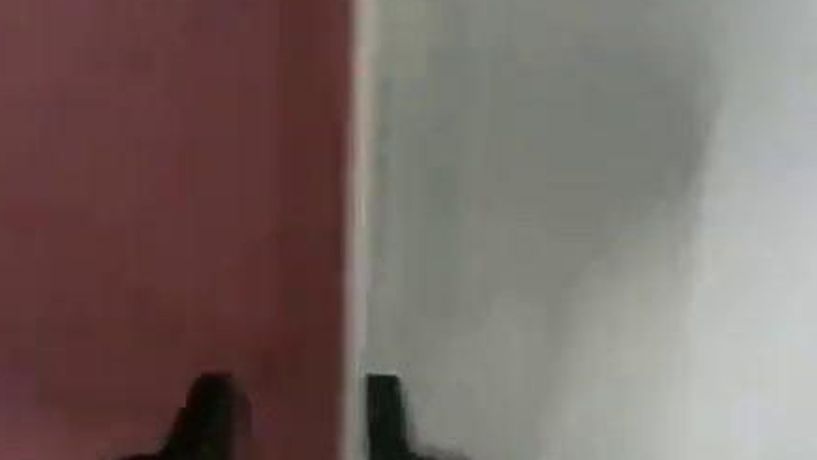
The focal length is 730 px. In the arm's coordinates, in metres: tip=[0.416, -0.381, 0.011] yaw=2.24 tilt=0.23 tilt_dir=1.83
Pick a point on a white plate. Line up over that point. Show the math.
White plate: at (643, 275)
Where the gripper would land: (293, 387)
Error right in the image ~ 0.086 m
Error up in the image ~ 0.021 m
Image right, in the arm's axes = (cos(yaw), sin(yaw)) = (cos(2.24), sin(2.24)) = (-0.620, 0.784)
Image up, in the arm's axes = (-sin(yaw), cos(yaw)) = (-0.784, -0.620)
Move = error right * image right + error up * image up = 0.086 * (-0.620, 0.784) + 0.021 * (-0.784, -0.620) = (-0.070, 0.054) m
New position = tip + move = (0.416, -0.381) + (-0.070, 0.054) = (0.346, -0.327) m
Length of the move = sqrt((-0.070)**2 + 0.054**2) = 0.088 m
Lined up to begin with (within 0.02 m)? 0.088 >= 0.02, so no
